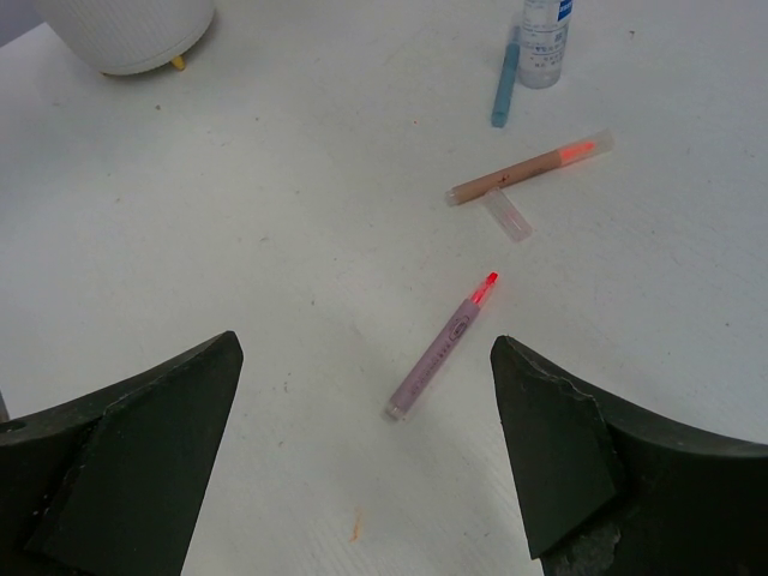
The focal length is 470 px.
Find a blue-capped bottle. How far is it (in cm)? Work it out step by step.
Position in the image: (545, 17)
Edges: (521, 41), (564, 45)
Size in pixels = sqrt((564 - 521)**2 + (45 - 41)**2) = 43 px
True size ~ 3.0 cm
Distance = focal length * true size / size in pixels = 470 * 3.0 / 43 = 32.8 cm
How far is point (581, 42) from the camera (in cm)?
37.3
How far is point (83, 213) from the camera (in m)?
0.381
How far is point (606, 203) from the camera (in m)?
0.303
